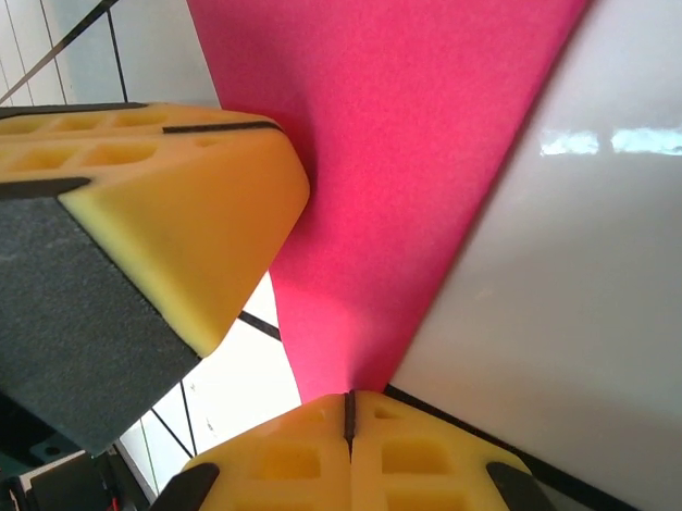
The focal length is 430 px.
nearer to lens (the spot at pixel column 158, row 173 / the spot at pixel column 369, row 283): the spot at pixel column 158, row 173
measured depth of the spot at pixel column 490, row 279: 6.4cm
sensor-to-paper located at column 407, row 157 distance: 6.9cm
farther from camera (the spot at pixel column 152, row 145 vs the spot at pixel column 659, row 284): the spot at pixel column 152, row 145
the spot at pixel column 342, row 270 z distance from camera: 8.8cm
